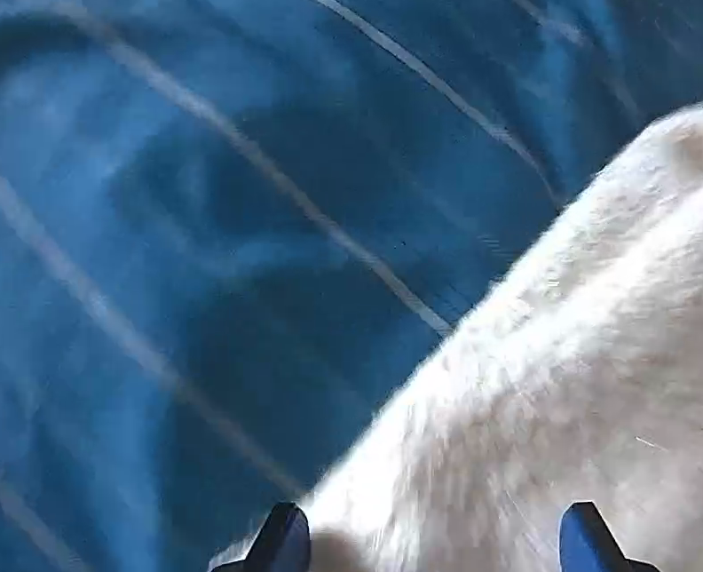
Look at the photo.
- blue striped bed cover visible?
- yes
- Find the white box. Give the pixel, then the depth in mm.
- not in view
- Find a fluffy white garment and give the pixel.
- (695, 388)
